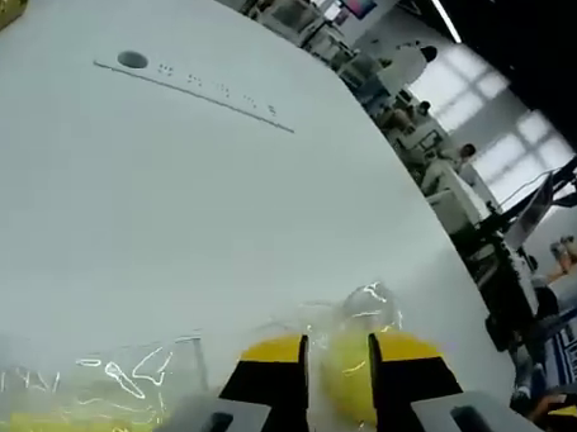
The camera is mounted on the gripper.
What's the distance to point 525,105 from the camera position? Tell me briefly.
The camera sees point 525,105 at a depth of 2.99 metres.
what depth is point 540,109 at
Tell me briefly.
Point 540,109 is at a depth of 2.77 metres.
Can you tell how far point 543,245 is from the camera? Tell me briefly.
In camera coordinates, point 543,245 has a depth of 2.72 metres.
